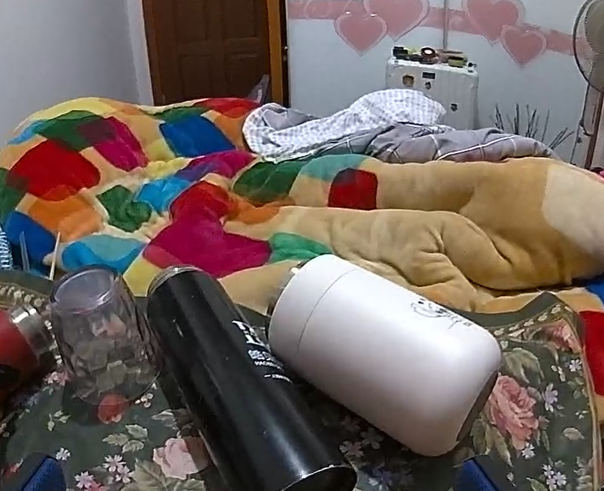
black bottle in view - Yes.
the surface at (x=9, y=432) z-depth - 0.271 m.
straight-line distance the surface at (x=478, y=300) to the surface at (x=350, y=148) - 0.396 m.
